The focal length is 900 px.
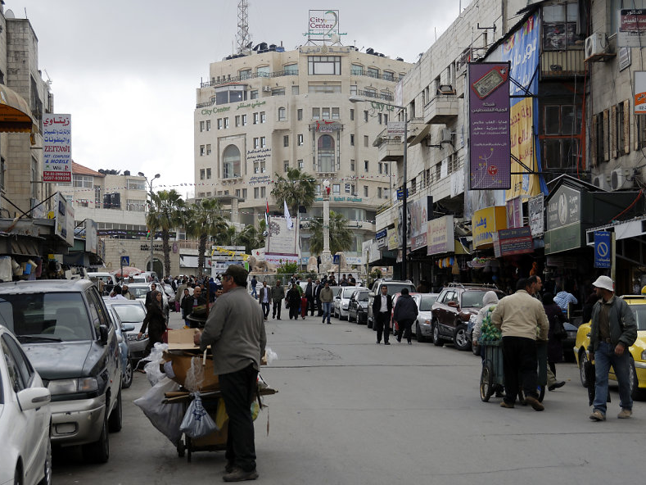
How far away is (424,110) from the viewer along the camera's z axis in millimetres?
48790

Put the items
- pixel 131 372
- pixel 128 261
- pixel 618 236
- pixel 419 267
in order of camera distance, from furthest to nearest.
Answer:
1. pixel 128 261
2. pixel 419 267
3. pixel 618 236
4. pixel 131 372

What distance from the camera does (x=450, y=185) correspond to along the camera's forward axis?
44.4 metres

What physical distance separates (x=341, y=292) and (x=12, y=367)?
1508 inches

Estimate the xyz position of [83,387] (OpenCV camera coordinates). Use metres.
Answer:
(-2.20, 1.33, 8.17)

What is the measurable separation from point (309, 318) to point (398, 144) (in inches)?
656

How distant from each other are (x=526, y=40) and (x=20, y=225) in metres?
18.5

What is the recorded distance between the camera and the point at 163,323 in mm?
18319

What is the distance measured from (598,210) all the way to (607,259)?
286cm

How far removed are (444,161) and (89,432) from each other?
134ft

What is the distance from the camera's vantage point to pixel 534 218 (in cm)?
2820

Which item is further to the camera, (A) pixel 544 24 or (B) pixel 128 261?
(B) pixel 128 261

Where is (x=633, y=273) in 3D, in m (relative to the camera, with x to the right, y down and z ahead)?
(8.79, 0.87, 25.55)

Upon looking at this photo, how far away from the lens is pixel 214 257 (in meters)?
66.3

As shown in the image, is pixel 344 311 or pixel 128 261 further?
pixel 128 261

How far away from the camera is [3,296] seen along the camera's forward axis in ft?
31.9

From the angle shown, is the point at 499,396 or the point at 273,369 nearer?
the point at 499,396

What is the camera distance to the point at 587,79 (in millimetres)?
29060

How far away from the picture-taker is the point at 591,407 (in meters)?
12.6

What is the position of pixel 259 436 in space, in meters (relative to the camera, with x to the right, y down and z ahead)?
(-0.74, 2.23, 10.29)

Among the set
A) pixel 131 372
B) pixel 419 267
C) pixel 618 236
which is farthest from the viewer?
pixel 419 267

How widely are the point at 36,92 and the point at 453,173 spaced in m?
21.9

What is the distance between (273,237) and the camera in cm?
6452
